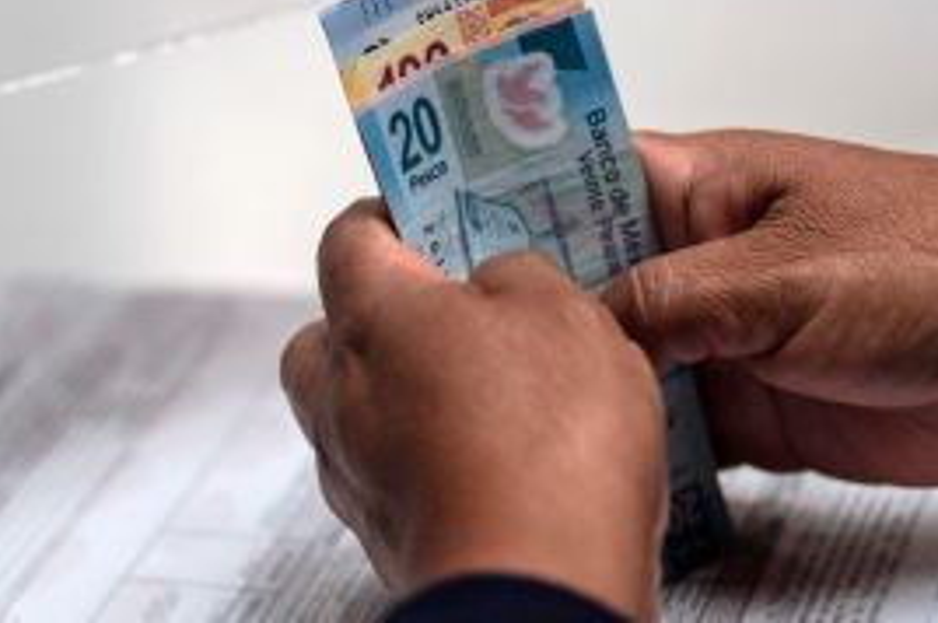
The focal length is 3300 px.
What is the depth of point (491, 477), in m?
0.649
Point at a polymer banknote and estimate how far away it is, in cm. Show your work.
Position in the image: (533, 194)
Opposite edges: (344, 5), (729, 530)
Size in the image = √((729 - 344)² + (530 - 5)²) = 651 px
Real size ≈ 14.2 cm
Distance = focal length · real size / size in the image = 3300 · 14.2 / 651 = 72.0 cm
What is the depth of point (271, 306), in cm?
89.2
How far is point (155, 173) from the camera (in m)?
0.952
